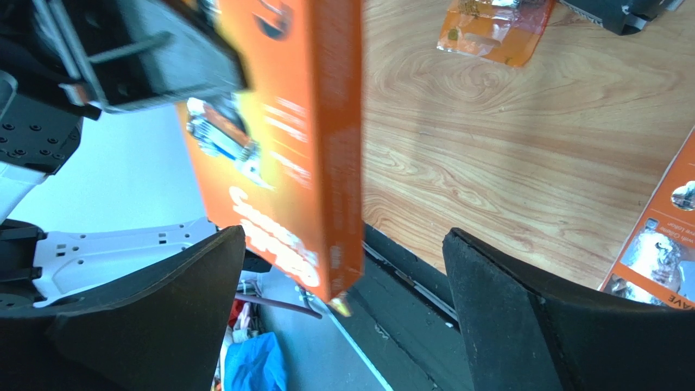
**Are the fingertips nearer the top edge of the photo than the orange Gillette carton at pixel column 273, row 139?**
No.

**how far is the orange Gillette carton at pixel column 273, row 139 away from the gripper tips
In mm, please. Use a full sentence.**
The straight-line distance between the gripper tips and the orange Gillette carton at pixel column 273, row 139 is 49 mm.

